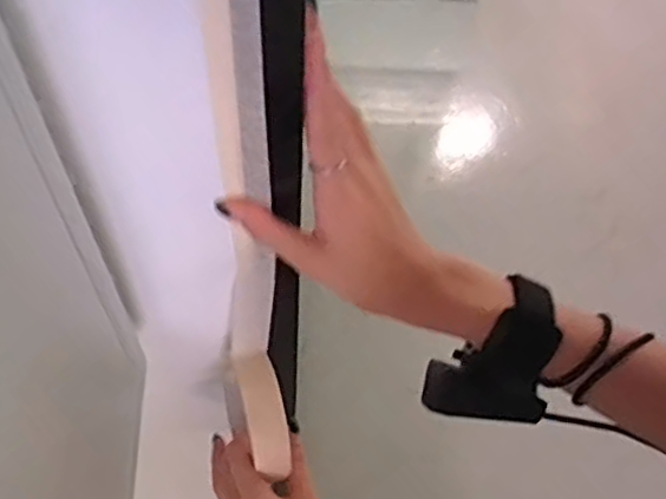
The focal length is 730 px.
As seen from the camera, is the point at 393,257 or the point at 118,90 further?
the point at 393,257

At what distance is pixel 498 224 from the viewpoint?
1.88 meters

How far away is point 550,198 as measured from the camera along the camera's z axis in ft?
6.03

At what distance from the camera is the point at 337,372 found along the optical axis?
1315 millimetres

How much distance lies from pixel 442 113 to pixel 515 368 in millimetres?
1646

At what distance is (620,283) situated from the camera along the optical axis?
6.109 ft

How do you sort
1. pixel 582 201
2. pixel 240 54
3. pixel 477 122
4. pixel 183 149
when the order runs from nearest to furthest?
pixel 240 54 < pixel 183 149 < pixel 582 201 < pixel 477 122

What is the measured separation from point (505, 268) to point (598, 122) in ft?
1.42

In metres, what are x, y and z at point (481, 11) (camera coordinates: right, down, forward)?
(0.447, -0.714, 2.314)

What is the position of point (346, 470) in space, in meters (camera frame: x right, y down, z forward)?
(0.025, 0.411, 1.331)

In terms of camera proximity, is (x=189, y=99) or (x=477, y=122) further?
(x=477, y=122)

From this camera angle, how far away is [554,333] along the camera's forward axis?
1.322 feet

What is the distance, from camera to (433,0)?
2.12m

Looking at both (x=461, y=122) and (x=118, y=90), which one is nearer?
(x=118, y=90)

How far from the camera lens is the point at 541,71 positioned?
2319 mm

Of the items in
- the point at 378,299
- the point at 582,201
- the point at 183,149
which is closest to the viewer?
the point at 183,149

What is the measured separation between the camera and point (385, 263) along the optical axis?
15.81 inches

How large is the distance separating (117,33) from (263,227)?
13.1 centimetres

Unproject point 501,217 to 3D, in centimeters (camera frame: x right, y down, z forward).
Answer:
(42.0, -7.6, 186.5)

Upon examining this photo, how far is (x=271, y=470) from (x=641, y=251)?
1.59 meters

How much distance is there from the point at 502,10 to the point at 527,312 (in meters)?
2.06

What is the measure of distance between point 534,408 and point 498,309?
80mm

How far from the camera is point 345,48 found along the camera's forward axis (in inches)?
74.13
